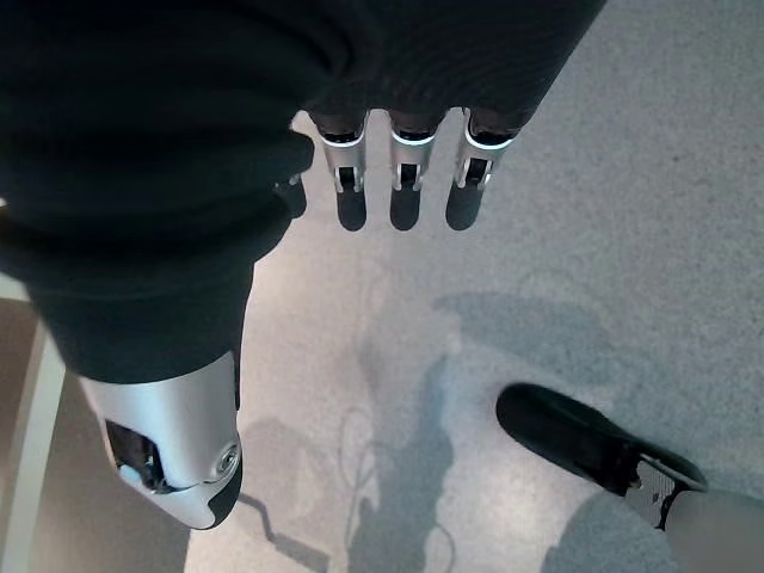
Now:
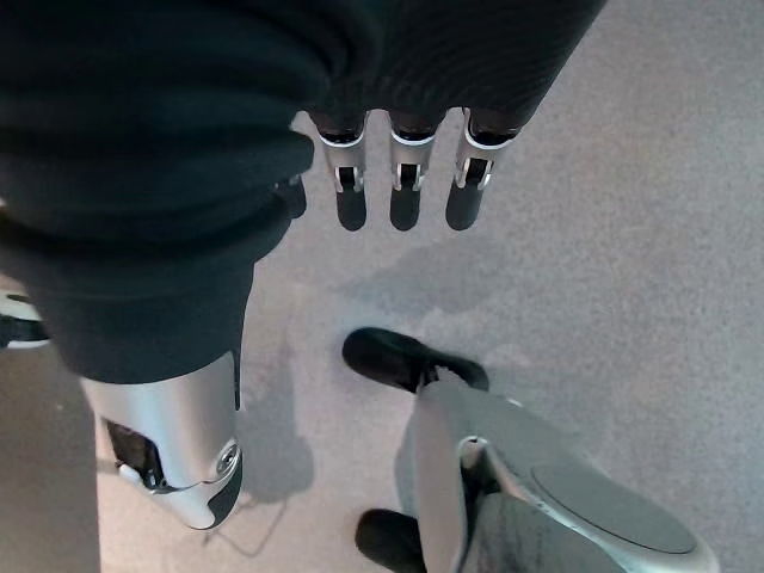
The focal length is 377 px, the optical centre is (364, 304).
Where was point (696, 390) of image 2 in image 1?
out of view
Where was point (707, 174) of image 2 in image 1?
out of view
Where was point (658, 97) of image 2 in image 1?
out of view
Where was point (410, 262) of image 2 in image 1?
[597, 311]
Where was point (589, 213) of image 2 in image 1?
out of view
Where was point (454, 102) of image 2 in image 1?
on the gripper
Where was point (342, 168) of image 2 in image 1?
on the gripper
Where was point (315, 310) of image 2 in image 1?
[466, 355]
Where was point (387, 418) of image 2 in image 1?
[549, 504]
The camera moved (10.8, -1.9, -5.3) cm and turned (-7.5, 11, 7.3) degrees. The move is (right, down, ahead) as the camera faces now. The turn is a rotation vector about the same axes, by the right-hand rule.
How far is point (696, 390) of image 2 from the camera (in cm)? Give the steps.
In image 1: out of view, so can't triangulate
Depth by eye ≈ 45.6 cm
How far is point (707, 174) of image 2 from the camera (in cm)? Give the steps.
In image 1: out of view, so can't triangulate
Depth by eye ≈ 44.1 cm
